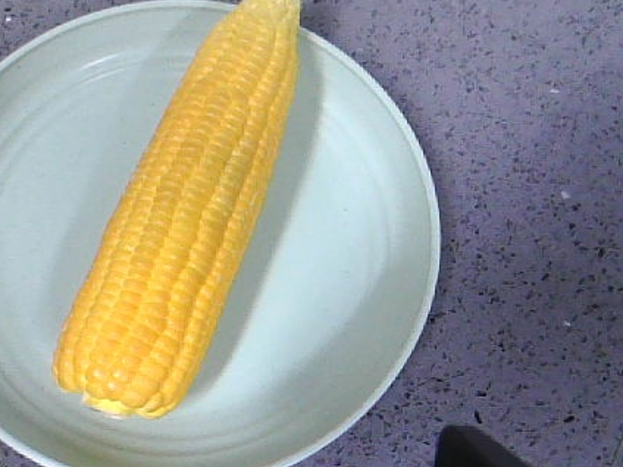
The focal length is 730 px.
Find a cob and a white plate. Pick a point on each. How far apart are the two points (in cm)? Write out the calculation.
Cob: pixel (140, 325), depth ≈ 23.3 cm
White plate: pixel (33, 159), depth ≈ 29.2 cm
Gap in the image plane ≈ 8.1 cm
Depth gap = 29.2 - 23.3 = 5.9 cm
Distance = √(gap in the image plane² + depth gap²) = √(8.1² + 5.9²) = 10.0 cm
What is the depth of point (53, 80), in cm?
29.6
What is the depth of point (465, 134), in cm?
30.9
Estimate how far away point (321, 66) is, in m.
0.29
